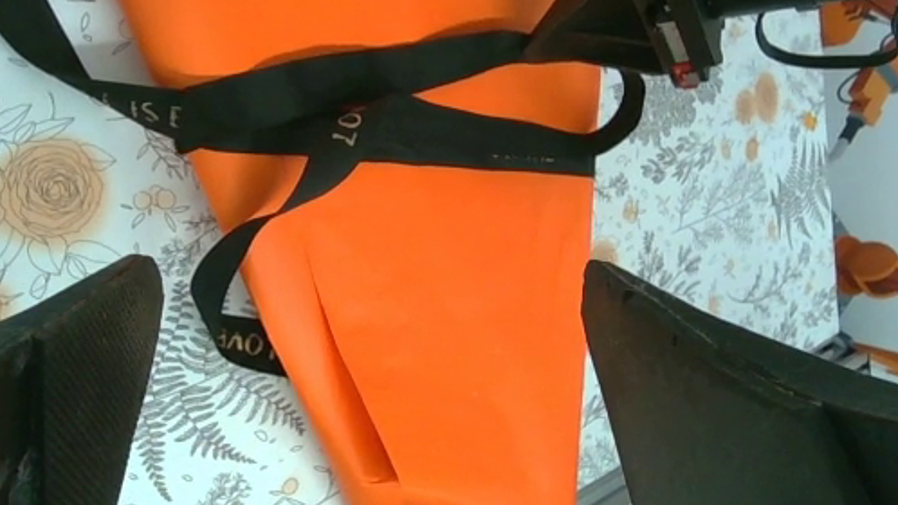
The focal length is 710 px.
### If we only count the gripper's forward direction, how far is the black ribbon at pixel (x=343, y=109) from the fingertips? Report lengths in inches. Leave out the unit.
6.1

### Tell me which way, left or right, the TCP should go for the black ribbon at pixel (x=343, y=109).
left

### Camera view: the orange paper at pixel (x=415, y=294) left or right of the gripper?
right

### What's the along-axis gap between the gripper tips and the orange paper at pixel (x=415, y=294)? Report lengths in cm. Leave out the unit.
10.3

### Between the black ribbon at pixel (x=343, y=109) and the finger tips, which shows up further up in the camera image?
the black ribbon at pixel (x=343, y=109)

